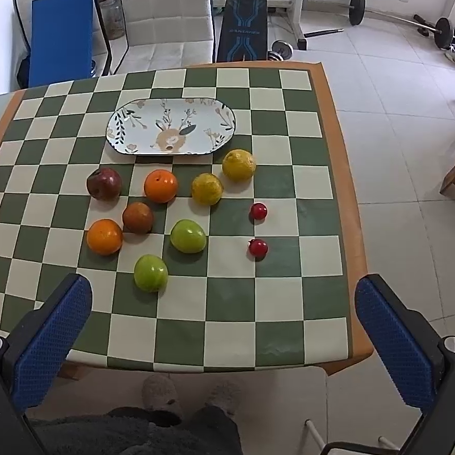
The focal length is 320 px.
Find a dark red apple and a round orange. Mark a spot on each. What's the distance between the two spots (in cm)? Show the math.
Dark red apple: pixel (103, 182), depth ≈ 54.7 cm
Round orange: pixel (161, 185), depth ≈ 55.6 cm
Offset across the image ≈ 10.7 cm
Depth offset = 55.6 − 54.7 = 0.9 cm
Distance = √(offset across the image² + depth offset²) = √(10.7² + 0.9²) = 10.7 cm
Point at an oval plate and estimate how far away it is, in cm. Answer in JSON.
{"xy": [149, 127], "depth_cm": 67.5}
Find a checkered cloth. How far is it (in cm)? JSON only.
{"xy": [229, 310], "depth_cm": 48.6}
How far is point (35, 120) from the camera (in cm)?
71.6
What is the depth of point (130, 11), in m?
1.202
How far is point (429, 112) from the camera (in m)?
1.702
